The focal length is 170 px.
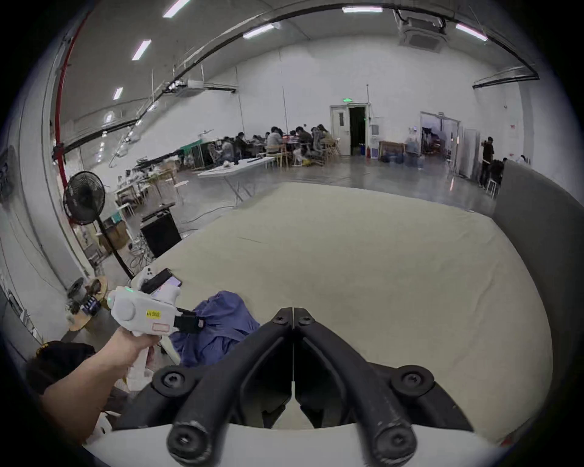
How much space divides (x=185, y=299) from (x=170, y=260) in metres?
0.308

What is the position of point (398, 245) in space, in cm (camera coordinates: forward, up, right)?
(67.5, -5.2, 47.2)

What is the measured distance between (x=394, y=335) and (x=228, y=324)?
18.52 inches

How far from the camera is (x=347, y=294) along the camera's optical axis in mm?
506

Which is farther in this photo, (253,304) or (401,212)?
(401,212)

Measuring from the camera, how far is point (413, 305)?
425 millimetres

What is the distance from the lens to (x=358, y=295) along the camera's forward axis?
495mm

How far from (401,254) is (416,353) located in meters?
0.413

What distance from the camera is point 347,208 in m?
1.029

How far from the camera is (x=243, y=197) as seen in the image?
134.1cm

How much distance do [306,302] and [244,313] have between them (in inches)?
7.51

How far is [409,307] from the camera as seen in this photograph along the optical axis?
42.2 centimetres

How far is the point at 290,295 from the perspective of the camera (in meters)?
0.526

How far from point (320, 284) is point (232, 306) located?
0.291 metres

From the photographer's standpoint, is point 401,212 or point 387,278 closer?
point 387,278

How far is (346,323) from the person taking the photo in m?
0.421

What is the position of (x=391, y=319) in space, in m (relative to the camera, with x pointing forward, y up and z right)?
(0.405, -0.246, 0.288)

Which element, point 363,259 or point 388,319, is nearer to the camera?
point 388,319

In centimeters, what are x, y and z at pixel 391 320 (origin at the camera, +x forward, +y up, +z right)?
(40.1, -24.8, 28.3)

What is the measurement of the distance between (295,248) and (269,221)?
30.1 centimetres

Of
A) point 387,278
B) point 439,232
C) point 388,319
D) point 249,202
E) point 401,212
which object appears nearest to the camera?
point 388,319

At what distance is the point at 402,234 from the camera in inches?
29.12

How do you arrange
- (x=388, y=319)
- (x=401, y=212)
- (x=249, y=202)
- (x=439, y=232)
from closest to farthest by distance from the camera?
1. (x=388, y=319)
2. (x=439, y=232)
3. (x=401, y=212)
4. (x=249, y=202)
